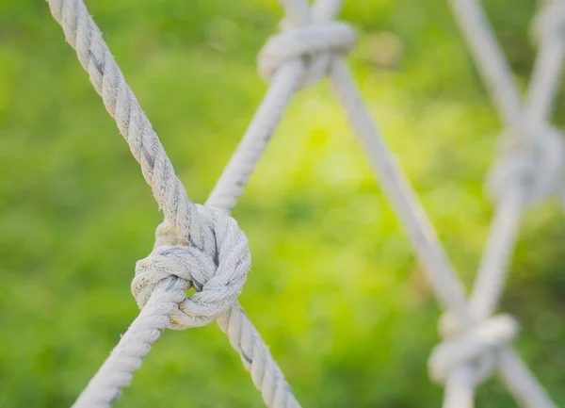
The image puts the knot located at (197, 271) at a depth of 18.1 inches.
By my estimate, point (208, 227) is 18.8 inches from the camera.
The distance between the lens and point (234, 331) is 19.3 inches.
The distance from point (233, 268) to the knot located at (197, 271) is 0.7 inches.
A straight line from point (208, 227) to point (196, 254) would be 0.8 inches long.
